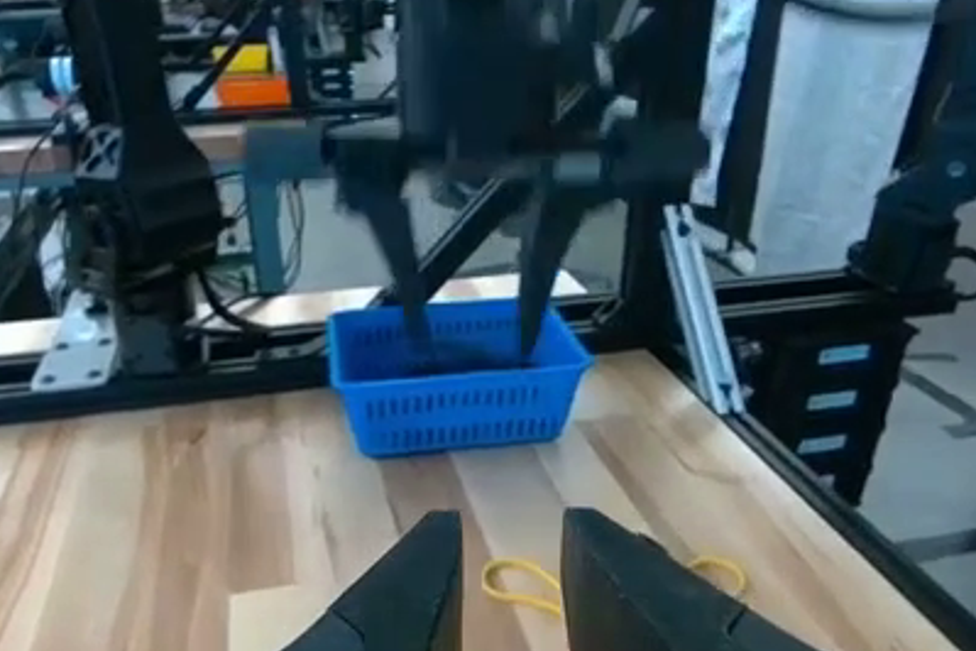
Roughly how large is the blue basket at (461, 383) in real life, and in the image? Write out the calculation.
Physical size ~ 14.9 cm
Opposite edges: (331, 384), (588, 368)
Size in the image = sqrt((588 - 331)**2 + (384 - 368)**2) = 257 px
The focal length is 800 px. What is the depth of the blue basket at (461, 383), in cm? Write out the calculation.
Distance = focal length * physical size / size in the image = 800 * 14.9 / 257 = 46.4 cm
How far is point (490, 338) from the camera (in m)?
0.559
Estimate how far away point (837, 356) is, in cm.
63.3
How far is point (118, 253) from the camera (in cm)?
49.0
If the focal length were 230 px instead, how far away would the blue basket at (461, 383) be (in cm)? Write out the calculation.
Distance = focal length * physical size / size in the image = 230 * 14.9 / 257 = 13.3 cm
